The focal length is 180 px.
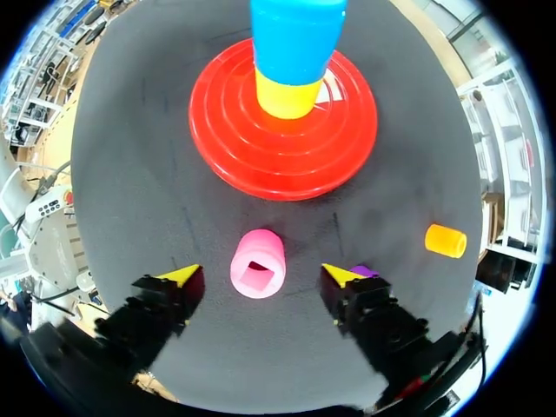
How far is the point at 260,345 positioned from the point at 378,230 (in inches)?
7.10

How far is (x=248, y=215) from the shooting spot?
156 millimetres

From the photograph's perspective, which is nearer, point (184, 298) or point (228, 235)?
point (184, 298)

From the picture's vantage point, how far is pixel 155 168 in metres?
0.156

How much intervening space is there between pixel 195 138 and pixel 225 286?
135 mm

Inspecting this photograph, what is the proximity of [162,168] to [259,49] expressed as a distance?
0.139m

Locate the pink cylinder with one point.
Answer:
[257,262]

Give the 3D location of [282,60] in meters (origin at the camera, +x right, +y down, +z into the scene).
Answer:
(0.007, -0.065, 0.065)

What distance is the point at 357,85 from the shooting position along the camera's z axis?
12.5 centimetres

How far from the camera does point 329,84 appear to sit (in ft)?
0.411

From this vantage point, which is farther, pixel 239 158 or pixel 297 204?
pixel 297 204

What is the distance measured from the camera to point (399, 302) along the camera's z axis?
6.31 inches

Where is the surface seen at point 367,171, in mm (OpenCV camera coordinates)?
(93, -29, 153)

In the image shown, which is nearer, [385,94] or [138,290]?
[138,290]

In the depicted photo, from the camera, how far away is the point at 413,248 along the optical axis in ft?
0.512

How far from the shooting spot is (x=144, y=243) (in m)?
0.160

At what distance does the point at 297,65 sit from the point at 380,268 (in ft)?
0.632

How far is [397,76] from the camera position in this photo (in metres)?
0.143
